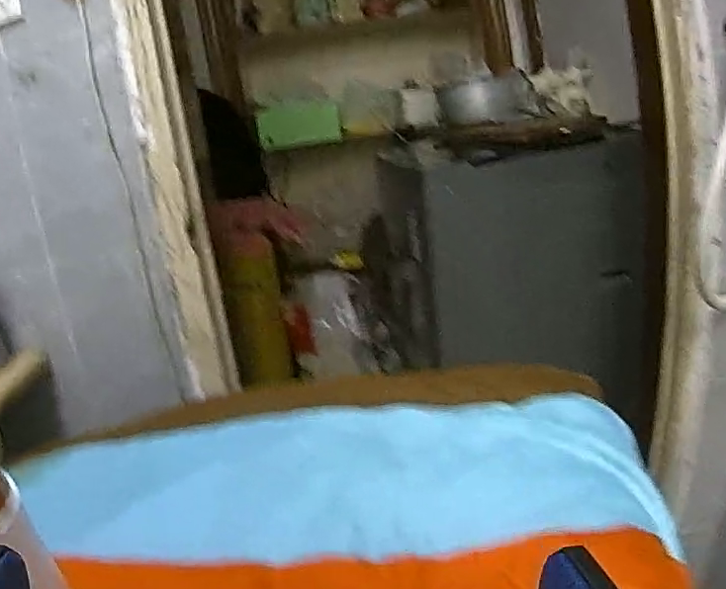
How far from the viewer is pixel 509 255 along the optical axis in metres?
1.160

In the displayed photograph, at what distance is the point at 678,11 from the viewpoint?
69.1 centimetres

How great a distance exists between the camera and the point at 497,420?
0.456 metres

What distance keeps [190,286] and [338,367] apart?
1024 mm

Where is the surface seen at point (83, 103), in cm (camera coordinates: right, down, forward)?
(-34.4, -25.4, 69.1)

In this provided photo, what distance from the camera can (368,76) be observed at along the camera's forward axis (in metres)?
2.003

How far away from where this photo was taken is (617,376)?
50.40 inches

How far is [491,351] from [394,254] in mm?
469

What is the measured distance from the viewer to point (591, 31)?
4.285 feet

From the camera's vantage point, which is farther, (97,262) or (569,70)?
(569,70)

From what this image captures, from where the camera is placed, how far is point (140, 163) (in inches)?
28.48

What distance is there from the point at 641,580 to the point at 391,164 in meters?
1.166

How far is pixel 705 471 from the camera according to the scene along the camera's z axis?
2.913 feet

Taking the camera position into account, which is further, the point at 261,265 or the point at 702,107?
the point at 261,265

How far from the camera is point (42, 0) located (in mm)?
641

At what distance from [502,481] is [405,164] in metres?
0.931

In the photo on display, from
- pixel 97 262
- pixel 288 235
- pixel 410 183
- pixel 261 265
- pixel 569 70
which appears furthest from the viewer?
pixel 288 235

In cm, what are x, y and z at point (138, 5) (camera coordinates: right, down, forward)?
(-26.6, -37.6, 67.3)

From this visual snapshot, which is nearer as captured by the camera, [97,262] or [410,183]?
[97,262]

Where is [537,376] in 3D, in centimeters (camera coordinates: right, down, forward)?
(15.6, 6.8, 52.1)

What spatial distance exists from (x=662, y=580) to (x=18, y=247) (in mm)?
818

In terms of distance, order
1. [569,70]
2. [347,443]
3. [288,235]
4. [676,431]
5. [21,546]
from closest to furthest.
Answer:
[21,546] < [347,443] < [676,431] < [569,70] < [288,235]

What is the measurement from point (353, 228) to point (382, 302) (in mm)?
297
